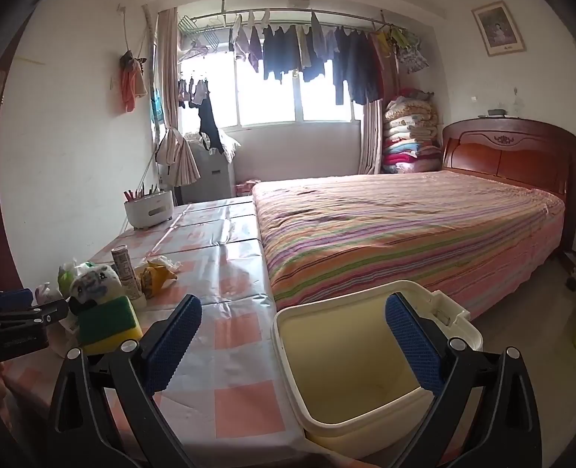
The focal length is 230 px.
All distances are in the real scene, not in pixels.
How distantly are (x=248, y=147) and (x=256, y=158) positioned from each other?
0.575 feet

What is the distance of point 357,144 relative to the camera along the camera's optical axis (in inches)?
113.66

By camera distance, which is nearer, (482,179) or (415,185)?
(415,185)

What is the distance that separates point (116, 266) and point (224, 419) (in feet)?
0.880

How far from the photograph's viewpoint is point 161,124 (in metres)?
1.551

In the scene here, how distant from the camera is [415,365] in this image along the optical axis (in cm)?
6.9

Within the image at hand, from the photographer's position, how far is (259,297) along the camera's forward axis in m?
0.319

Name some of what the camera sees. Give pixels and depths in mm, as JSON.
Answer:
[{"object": "cream bin", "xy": [367, 419], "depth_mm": 123}, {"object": "sponge", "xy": [105, 322], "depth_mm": 209}, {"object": "striped bed", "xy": [404, 221], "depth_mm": 550}]

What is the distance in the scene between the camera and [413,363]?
7.1cm

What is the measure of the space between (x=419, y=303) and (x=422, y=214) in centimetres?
42.7

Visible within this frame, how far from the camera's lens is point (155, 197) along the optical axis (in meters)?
0.772

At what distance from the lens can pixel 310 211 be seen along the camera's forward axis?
72.6 cm

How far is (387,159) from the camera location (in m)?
2.624

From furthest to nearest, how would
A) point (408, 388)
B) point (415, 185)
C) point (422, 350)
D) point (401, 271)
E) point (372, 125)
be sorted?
1. point (372, 125)
2. point (415, 185)
3. point (401, 271)
4. point (408, 388)
5. point (422, 350)

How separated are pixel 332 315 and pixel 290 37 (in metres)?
2.665

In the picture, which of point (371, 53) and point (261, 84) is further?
point (261, 84)

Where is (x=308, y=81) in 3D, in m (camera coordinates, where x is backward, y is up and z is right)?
(-2.213, 1.753, 0.230)

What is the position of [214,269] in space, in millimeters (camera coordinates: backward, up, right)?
(-420, -68, -141)
